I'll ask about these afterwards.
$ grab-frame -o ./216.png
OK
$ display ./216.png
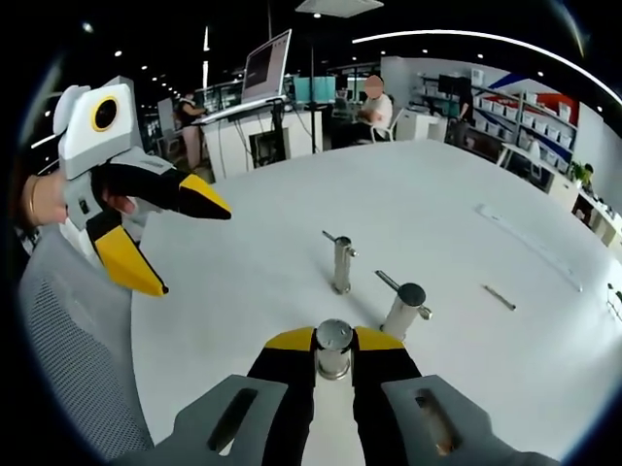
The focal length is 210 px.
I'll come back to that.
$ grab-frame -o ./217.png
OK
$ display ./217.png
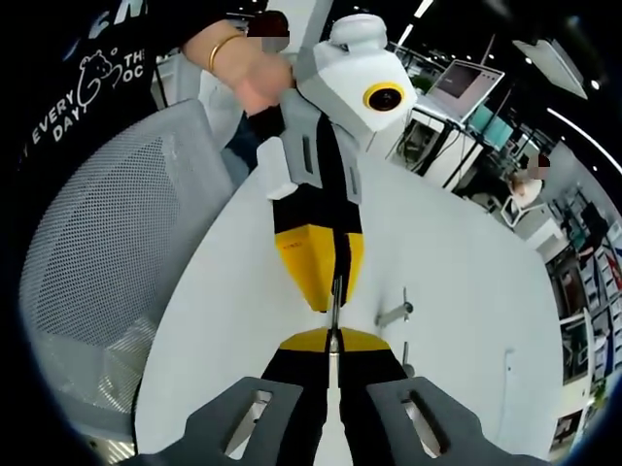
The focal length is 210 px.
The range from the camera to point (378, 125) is 0.13 meters.
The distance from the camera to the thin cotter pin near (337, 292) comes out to 0.12 meters.
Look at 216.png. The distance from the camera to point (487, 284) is 0.19 meters.
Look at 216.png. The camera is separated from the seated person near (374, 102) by 1.98 meters.
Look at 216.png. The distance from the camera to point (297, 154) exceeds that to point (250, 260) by 1.78 meters.
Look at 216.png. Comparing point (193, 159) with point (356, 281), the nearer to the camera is point (356, 281).
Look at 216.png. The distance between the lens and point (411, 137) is 2.88 meters.
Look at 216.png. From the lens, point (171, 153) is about 3.26 meters away.
